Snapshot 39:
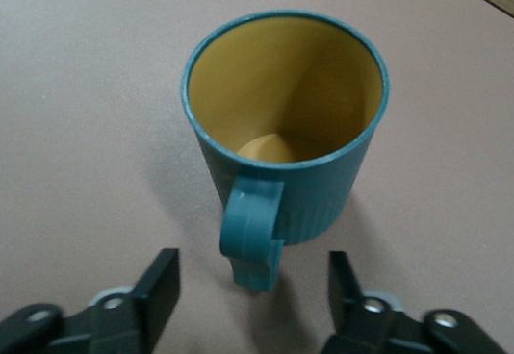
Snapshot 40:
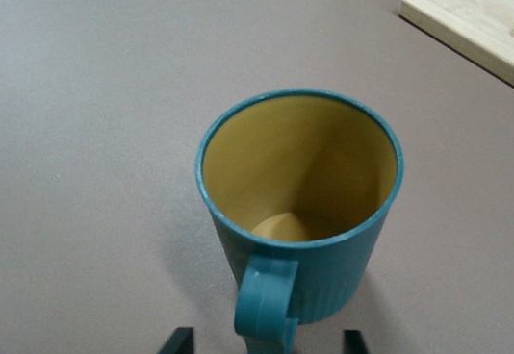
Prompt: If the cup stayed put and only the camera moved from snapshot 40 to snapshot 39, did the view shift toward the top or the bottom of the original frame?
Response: The bottom.

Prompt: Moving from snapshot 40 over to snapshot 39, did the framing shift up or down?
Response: Down.

